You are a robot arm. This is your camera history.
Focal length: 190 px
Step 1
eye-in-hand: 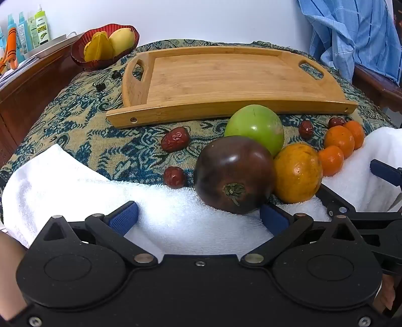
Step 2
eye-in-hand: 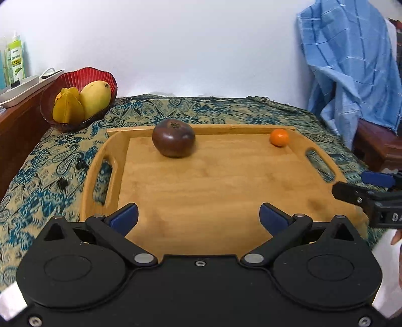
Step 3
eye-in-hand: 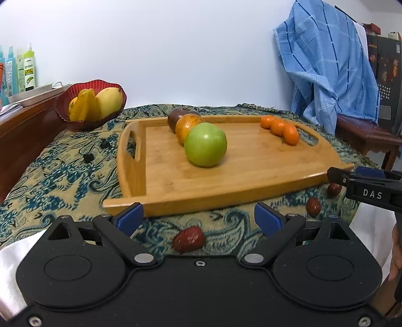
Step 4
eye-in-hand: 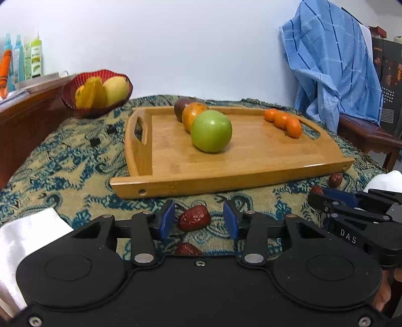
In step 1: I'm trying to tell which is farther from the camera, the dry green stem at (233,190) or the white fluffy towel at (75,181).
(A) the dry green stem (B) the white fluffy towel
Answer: (B)
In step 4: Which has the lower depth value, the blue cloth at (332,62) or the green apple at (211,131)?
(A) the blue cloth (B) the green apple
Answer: (B)
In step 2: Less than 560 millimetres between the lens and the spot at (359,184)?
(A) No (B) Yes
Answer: (B)
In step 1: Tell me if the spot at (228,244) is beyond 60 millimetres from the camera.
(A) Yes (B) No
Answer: (A)
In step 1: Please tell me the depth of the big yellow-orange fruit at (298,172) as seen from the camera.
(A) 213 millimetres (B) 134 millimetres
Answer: (B)
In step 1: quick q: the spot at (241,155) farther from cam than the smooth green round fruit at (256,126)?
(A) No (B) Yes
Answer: (A)
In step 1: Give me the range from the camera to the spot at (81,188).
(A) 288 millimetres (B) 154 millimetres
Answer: (B)
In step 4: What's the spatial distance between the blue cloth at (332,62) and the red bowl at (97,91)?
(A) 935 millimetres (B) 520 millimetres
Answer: (A)
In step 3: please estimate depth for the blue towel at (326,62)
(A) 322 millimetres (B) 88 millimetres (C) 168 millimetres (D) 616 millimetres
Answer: (D)
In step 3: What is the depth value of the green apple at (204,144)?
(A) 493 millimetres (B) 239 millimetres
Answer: (B)
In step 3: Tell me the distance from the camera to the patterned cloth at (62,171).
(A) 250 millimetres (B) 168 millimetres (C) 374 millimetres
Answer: (A)
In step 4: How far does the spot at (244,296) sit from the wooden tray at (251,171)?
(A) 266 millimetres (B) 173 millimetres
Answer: (B)
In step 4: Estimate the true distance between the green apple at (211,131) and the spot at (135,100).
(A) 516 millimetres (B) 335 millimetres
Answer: (B)
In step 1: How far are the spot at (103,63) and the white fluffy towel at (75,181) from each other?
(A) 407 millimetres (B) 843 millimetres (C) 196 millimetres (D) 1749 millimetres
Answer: (A)
